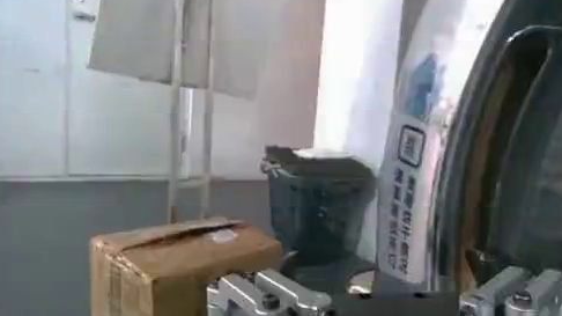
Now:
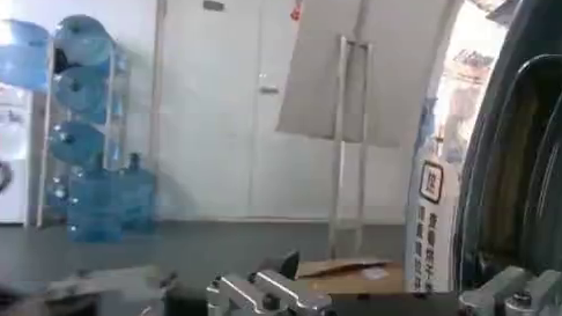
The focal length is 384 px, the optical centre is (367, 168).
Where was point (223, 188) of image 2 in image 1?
[23, 138]
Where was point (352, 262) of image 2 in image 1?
[197, 225]
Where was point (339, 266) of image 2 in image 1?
[181, 231]
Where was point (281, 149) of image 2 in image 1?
[108, 93]
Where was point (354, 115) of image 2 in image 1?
[197, 56]
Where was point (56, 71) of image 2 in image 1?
out of view
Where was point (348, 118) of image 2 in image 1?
[189, 59]
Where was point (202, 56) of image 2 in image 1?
out of view
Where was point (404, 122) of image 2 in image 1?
[257, 69]
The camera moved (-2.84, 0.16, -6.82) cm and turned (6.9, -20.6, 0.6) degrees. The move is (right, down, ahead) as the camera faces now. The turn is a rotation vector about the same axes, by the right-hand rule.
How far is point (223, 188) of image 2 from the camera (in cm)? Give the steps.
Match in image 1: (23, 138)
Lens distortion: small
With the camera's turn undone = (23, 138) rotated by (-6.9, 20.6, -0.6) degrees = (218, 188)
Disparity in x = 218 − 223 = -5 px, too small to triangulate
Depth ≈ 285.3 cm
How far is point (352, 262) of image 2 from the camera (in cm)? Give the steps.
Match in image 1: (197, 225)
Lens distortion: small
With the camera's turn undone = (197, 225) rotated by (-6.9, 20.6, -0.6) degrees = (344, 268)
Disparity in x = 344 − 352 = -8 px, too small to triangulate
Depth ≈ 114.6 cm
